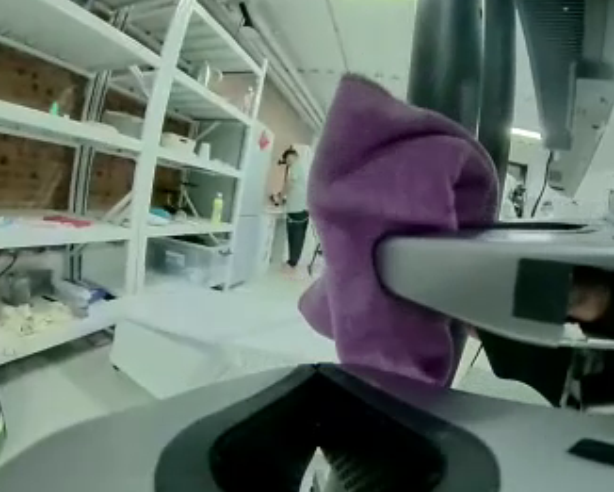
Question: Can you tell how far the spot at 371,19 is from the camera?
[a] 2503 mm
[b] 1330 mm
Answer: [a] 2503 mm

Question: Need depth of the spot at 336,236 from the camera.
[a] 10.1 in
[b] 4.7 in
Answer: [b] 4.7 in

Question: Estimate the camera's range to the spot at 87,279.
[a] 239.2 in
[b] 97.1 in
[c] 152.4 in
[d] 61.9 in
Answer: [d] 61.9 in

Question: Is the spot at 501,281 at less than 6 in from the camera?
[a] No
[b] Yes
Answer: [b] Yes

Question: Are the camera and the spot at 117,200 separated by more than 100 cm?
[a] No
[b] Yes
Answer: [b] Yes

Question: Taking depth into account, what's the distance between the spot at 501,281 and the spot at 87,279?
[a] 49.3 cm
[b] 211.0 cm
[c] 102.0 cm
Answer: [b] 211.0 cm

